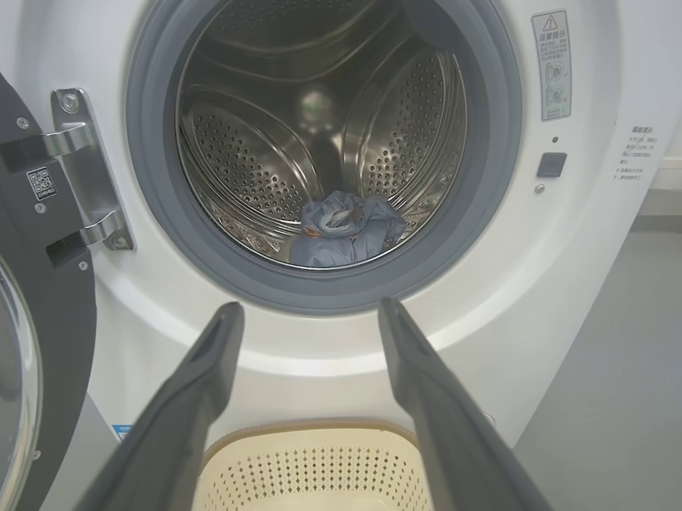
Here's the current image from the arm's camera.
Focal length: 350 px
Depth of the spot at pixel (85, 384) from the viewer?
About 27.9 cm
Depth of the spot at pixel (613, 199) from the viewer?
About 31.3 cm
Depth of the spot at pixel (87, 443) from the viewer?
About 51.4 cm
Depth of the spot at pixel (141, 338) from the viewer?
About 35.6 cm
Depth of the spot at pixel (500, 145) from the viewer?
About 29.3 cm
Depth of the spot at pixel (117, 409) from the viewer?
About 42.2 cm
